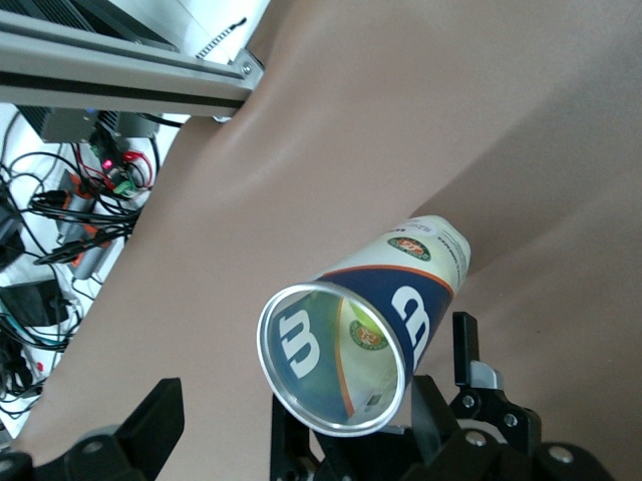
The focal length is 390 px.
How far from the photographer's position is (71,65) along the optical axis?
25.0 cm

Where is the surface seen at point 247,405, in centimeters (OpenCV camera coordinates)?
(-10.3, 22.1, 52.2)

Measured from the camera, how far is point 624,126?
271 millimetres

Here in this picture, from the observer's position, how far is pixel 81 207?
599 mm

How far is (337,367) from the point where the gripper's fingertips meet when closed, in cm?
3.8

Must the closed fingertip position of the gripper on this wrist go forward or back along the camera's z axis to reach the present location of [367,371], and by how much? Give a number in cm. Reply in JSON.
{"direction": "forward", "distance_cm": 2.8}

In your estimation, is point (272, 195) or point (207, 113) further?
point (272, 195)

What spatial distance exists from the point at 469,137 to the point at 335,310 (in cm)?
20.2

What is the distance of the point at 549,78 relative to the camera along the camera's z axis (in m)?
0.285

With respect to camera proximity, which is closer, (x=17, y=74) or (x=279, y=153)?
(x=17, y=74)

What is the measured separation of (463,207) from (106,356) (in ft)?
2.111

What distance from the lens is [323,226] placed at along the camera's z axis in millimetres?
403

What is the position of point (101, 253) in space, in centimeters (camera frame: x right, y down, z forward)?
(-36.0, 1.7, 62.6)

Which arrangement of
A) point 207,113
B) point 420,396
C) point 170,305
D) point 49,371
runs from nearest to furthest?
point 420,396, point 207,113, point 170,305, point 49,371

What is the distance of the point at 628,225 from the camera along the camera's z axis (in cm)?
28.2

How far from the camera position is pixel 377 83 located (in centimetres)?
34.5

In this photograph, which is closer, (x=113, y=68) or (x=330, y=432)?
(x=330, y=432)

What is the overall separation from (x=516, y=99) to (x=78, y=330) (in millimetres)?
763

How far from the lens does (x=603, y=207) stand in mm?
287

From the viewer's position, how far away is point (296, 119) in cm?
38.8

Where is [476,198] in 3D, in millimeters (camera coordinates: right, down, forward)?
(130, -37, 327)

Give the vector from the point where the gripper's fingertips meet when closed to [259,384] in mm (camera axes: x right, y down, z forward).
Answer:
(-72, 125, 338)

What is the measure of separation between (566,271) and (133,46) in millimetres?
385

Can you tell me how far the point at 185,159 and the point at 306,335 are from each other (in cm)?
33.9

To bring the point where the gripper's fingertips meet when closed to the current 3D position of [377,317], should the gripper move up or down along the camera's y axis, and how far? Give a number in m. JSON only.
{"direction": "up", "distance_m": 0.028}

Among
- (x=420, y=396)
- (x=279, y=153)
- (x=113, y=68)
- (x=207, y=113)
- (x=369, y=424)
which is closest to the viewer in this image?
(x=420, y=396)

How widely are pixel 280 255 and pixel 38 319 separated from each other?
1.905ft
